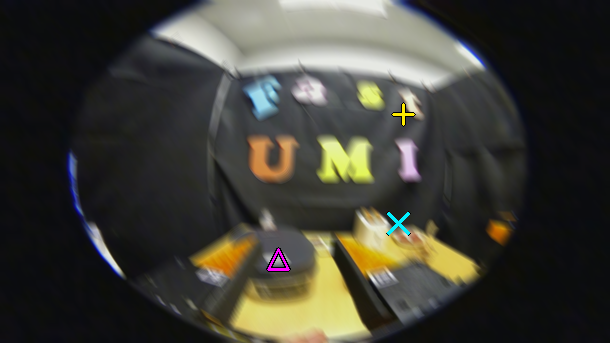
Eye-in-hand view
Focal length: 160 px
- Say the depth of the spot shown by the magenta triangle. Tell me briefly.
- Close to 0.252 m.
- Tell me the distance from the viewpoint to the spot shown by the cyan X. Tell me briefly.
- About 0.785 m from the camera.
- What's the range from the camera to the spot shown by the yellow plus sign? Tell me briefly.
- Looks like 0.839 m.
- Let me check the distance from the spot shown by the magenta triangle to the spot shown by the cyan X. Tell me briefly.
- I get 0.862 m.
